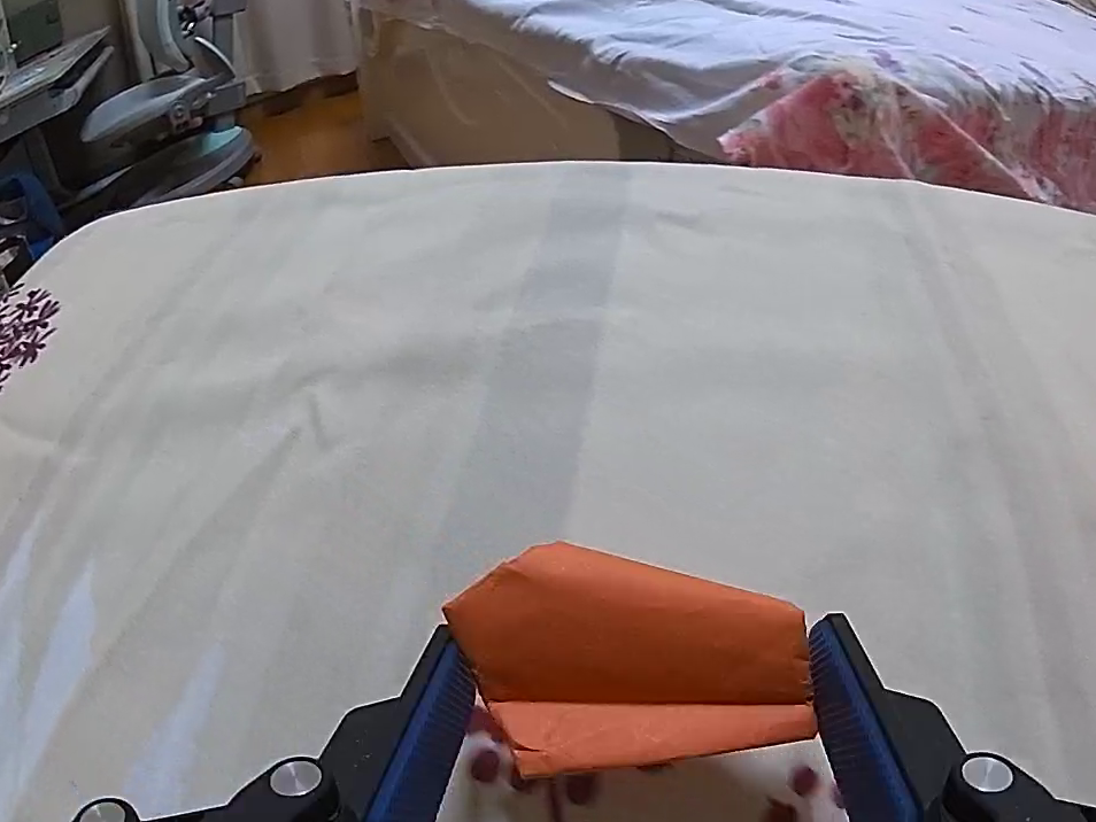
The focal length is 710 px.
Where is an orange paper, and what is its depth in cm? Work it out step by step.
Pixel: (601, 664)
Endpoints: (472, 666), (806, 632)
Size in pixels = √((806 - 472)² + (666 - 632)²) = 336 px
Real size ≈ 5.3 cm
Distance from the camera = focal length · real size / size in pixels = 710 · 5.3 / 336 = 11.2 cm
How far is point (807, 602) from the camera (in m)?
0.156
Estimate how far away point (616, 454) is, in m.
0.185
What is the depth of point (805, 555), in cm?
16.5
